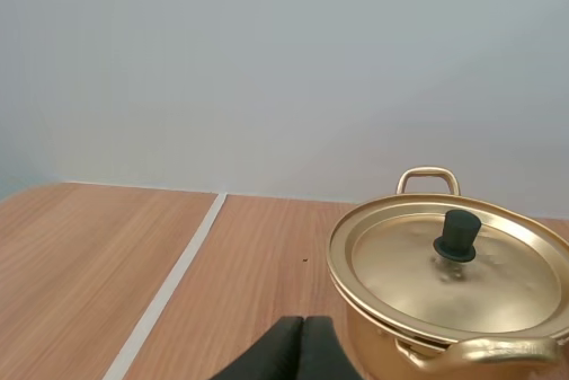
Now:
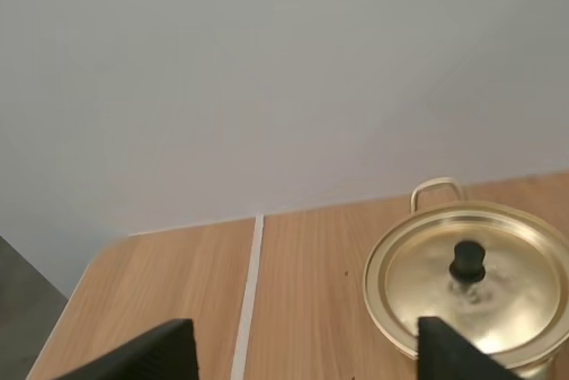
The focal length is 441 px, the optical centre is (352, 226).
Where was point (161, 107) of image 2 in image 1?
[150, 34]
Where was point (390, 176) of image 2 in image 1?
[376, 178]
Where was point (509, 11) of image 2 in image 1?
[534, 20]
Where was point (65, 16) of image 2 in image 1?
out of view
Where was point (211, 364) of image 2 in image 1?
[111, 316]
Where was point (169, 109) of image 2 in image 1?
[157, 39]
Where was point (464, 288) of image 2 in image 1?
[449, 263]
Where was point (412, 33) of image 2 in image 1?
[434, 18]
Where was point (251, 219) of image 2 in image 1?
[212, 194]
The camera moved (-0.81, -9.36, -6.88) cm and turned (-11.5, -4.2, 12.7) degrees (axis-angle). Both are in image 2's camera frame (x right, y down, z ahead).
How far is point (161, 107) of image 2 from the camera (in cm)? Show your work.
Match in image 1: (150, 34)
Lens distortion: small
Corrected for the turn = (150, 34) rotated by (11.5, 4.2, -12.7) degrees = (120, -21)
Parallax in y = -21 - 107 = -128 px
Pixels from centre = -21 - 226 = -247 px
Depth = (focal length * move down - pixels from centre * move ahead) / parallax = (441 * (-9.36) - (-247) * (-6.88)) / (-128) = (-4127.76 - 1699.36) / (-128) = -5827.12 / (-128) = 45.5 cm
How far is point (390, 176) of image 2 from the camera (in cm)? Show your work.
Match in image 1: (376, 178)
Lens distortion: small
Corrected for the turn = (376, 178) rotated by (11.5, 4.2, -12.7) degrees = (388, 77)
Parallax in y = 77 - 176 = -99 px
Pixels from centre = 77 - 226 = -149 px
Depth = (focal length * move down - pixels from centre * move ahead) / parallax = (441 * (-9.36) - (-149) * (-6.88)) / (-99) = (-4127.76 - 1025.12) / (-99) = -5152.88 / (-99) = 52.0 cm
